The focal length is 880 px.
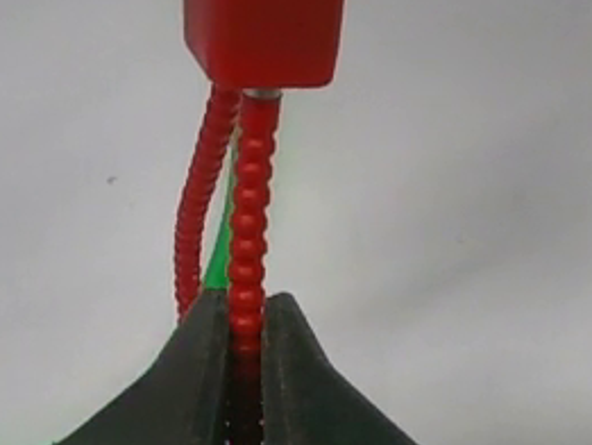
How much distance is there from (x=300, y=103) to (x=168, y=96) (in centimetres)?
6.1

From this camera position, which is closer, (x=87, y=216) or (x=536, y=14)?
(x=536, y=14)

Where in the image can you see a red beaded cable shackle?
[248, 210]

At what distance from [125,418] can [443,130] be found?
8.11 inches

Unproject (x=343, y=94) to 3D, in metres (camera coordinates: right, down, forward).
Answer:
(0.016, -0.044, 0.302)

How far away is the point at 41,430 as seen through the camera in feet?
1.157

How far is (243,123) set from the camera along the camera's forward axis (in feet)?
0.378

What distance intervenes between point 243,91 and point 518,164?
0.169 m

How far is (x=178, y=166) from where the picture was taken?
33.5 cm

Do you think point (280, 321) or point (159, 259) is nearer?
point (280, 321)

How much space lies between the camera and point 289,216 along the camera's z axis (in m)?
0.306

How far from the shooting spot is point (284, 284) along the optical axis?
11.95 inches

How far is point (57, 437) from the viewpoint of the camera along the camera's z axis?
34.8 centimetres

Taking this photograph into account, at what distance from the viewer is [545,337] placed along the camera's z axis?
25.6 centimetres

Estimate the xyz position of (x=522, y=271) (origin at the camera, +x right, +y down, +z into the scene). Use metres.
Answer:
(0.066, 0.014, 0.262)

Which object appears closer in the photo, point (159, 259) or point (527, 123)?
point (527, 123)

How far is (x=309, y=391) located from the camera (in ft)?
0.326

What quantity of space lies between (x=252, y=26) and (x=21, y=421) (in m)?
0.296
